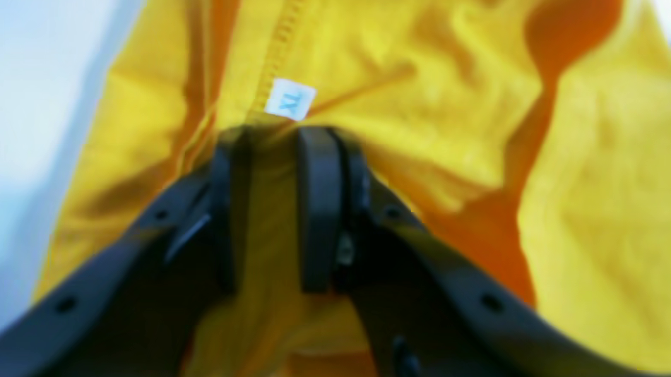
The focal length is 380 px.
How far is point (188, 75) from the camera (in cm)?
10.4
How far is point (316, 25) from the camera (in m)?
0.111
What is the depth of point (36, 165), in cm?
9.8
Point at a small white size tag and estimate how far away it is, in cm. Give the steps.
Location: (290, 99)
Edge pixels: (270, 94), (309, 106)
Size in pixels = √((309 − 270)² + (106 − 94)²) = 41 px
Actual size ≈ 1.2 cm
Distance = focal length × actual size / size in pixels = 380 × 1.2 / 41 = 11.1 cm
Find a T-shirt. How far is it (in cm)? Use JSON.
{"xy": [402, 45], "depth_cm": 11.9}
